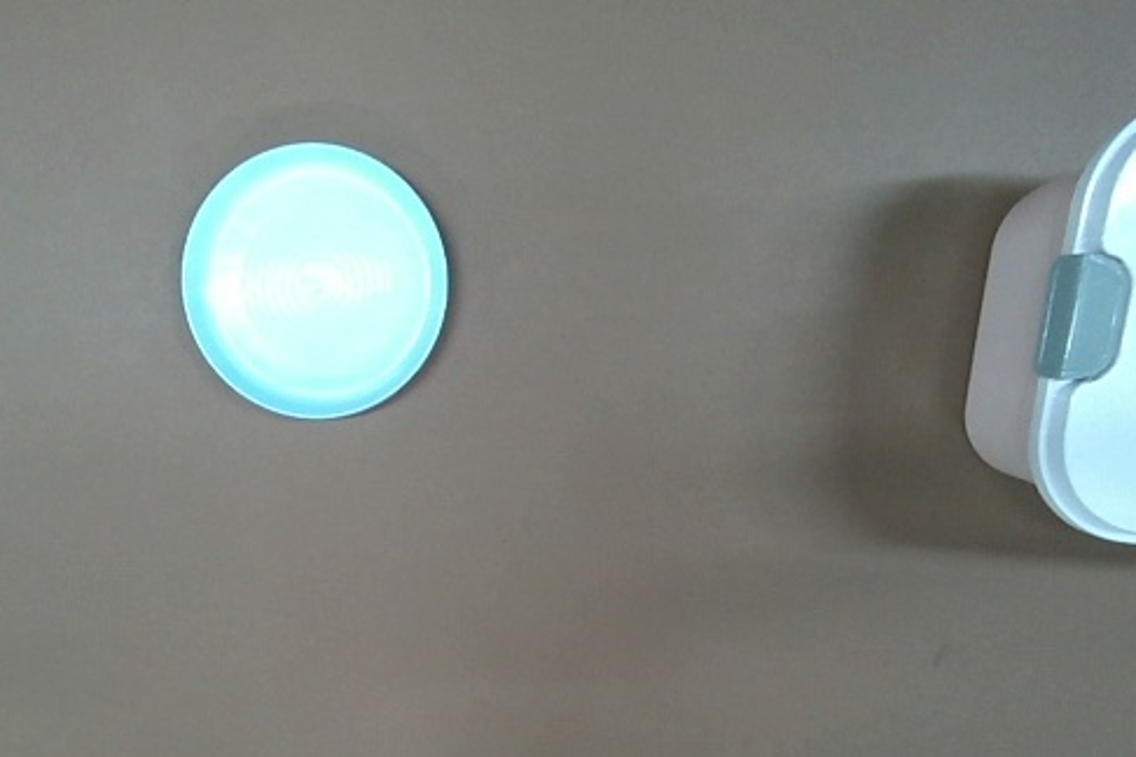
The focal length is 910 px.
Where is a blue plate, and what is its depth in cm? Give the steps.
Location: (314, 267)
Endpoints: (315, 143), (315, 417)
Span in pixels = 417 - 143 = 274 px
Actual span ≈ 18.4 cm
Depth = focal length × actual span / span in pixels = 910 × 18.4 / 274 = 61.1 cm
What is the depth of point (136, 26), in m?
0.614
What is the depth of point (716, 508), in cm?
65.9
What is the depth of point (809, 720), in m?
0.686
